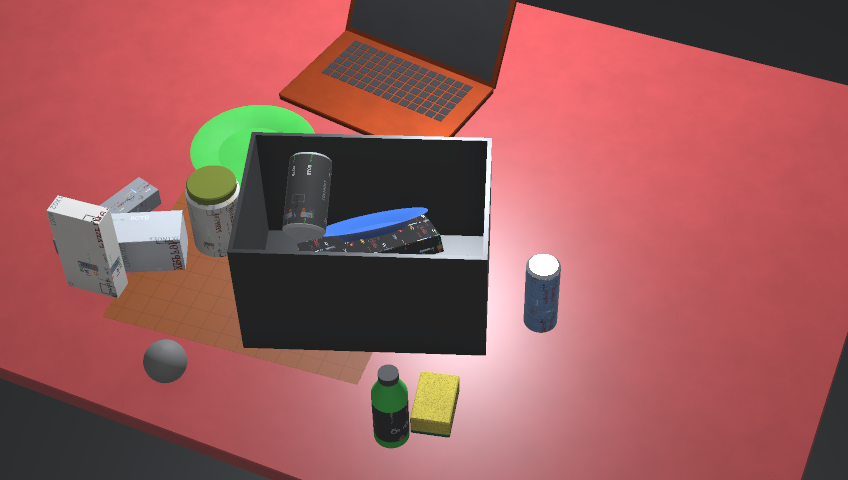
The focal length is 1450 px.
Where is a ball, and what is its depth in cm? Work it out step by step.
Position in the image: (165, 361)
Endpoints: (143, 361), (186, 361)
Apparent size = 186 - 143 = 43 px
True size ≈ 6.4 cm
Distance from the camera = focal length · true size / apparent size = 1450 · 6.4 / 43 = 215.8 cm
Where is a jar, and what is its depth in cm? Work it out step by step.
Position in the image: (212, 208)
Endpoints: (200, 250), (217, 165)
Apparent size = √((217 - 200)² + (250 - 165)²) = 87 px
True size ≈ 14.7 cm
Distance from the camera = focal length · true size / apparent size = 1450 · 14.7 / 87 = 245.0 cm
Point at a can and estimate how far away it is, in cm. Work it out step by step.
Position in the image: (307, 195)
Endpoints: (303, 238), (311, 152)
Apparent size = √((311 - 303)² + (238 - 152)²) = 86 px
True size ≈ 13.1 cm
Distance from the camera = focal length · true size / apparent size = 1450 · 13.1 / 86 = 220.9 cm
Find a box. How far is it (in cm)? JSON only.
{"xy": [87, 246], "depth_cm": 228.0}
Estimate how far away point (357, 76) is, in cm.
270.6
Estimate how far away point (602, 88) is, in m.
2.689
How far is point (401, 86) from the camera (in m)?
2.686
